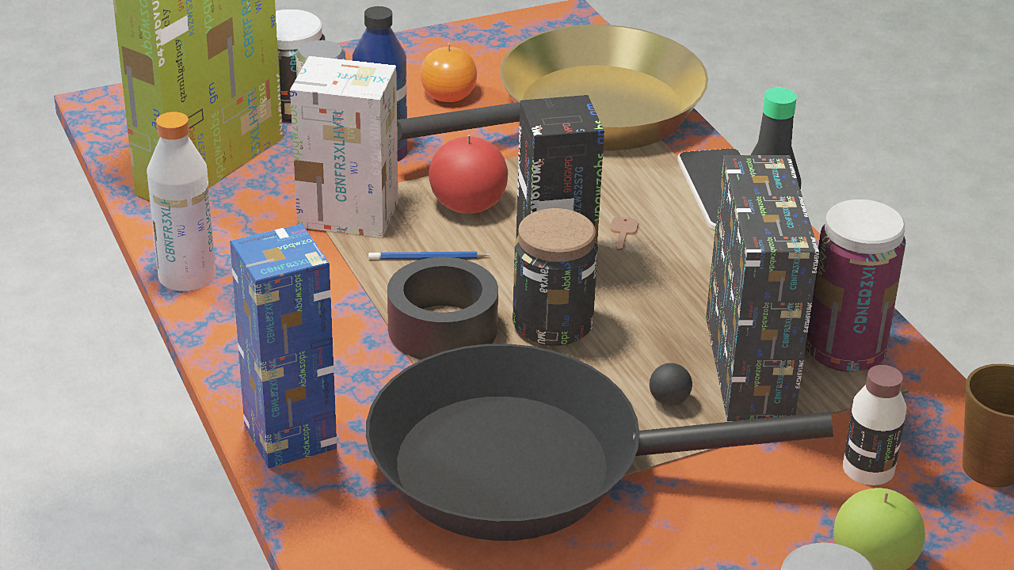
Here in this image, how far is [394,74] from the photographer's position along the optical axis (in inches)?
75.10

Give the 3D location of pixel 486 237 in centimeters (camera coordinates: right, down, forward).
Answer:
(-2.1, -4.9, 195.4)

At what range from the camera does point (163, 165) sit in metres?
1.793

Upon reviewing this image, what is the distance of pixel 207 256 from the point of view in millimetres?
1863

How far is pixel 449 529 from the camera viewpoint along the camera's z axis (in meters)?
1.589

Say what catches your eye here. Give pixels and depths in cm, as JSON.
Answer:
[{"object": "bottle", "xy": [875, 427], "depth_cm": 161.9}]

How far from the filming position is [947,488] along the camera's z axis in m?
1.655

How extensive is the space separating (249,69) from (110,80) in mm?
2049

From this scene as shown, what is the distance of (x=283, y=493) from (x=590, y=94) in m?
0.753

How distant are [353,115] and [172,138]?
7.46 inches

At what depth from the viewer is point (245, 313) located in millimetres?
1595

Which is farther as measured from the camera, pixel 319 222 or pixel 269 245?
pixel 319 222

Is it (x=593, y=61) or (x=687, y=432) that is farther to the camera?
(x=593, y=61)

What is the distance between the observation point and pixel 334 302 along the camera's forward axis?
6.100ft

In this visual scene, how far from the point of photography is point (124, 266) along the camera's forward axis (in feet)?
11.217

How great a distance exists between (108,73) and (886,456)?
2.705m

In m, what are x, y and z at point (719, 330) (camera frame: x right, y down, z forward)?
(0.200, 0.043, 1.760)

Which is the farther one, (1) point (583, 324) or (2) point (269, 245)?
(1) point (583, 324)
